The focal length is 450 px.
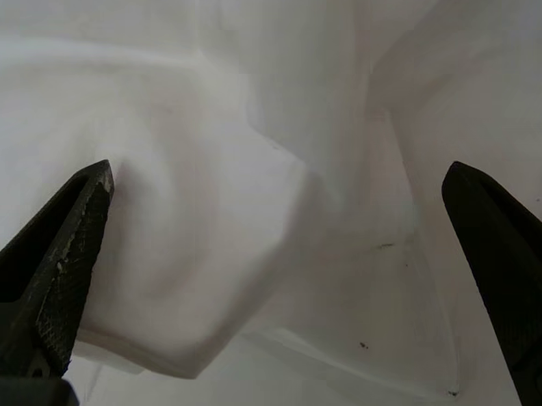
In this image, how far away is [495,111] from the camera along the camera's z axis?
16.3 centimetres

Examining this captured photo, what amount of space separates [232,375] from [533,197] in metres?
0.12

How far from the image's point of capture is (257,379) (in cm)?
16.3

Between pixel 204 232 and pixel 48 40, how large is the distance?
8.0 centimetres

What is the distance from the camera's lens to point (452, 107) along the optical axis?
0.17 metres

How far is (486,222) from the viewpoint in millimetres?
103

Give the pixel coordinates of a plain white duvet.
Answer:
(183, 148)

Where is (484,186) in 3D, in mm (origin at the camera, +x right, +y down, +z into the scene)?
(51, -4, 110)

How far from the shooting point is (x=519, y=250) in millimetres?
93

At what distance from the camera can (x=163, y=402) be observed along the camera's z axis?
0.18 metres

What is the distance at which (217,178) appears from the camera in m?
0.12

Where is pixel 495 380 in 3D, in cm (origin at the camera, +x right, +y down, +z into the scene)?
(6.5, 5.1, 13.4)

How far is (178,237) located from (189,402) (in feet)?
0.30

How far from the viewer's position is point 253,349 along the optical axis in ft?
0.55

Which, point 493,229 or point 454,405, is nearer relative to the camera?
point 493,229

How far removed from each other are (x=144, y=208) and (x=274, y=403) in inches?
3.49
